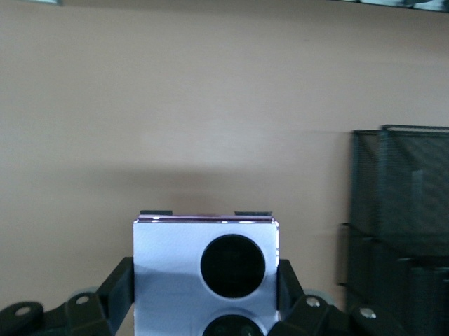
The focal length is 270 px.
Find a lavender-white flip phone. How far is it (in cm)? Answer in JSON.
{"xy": [204, 274], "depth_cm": 13.7}
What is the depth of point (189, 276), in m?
0.138
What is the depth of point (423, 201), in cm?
39.8
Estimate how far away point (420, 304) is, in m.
0.258
